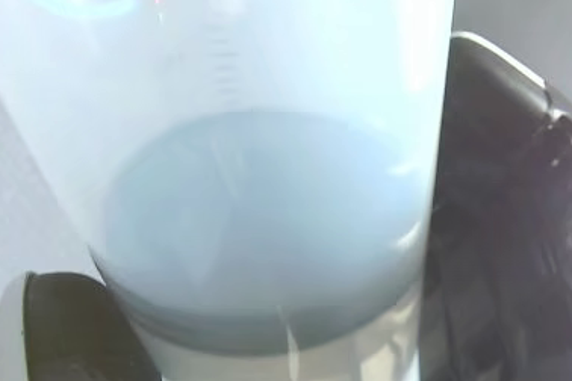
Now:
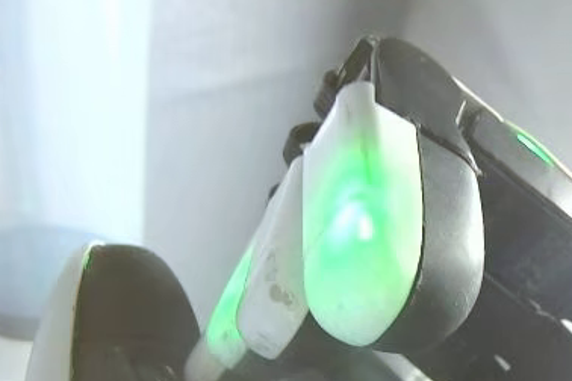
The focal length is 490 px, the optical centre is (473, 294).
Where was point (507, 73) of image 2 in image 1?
out of view
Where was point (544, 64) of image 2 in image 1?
out of view
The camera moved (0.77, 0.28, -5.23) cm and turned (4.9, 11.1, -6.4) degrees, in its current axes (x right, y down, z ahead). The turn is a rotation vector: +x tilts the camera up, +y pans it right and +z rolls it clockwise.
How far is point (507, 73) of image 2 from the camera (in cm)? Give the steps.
In image 1: out of view, so can't triangulate
Estimated depth ≈ 38.0 cm
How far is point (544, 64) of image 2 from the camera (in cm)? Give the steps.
In image 1: out of view, so can't triangulate
Estimated depth ≈ 37.0 cm
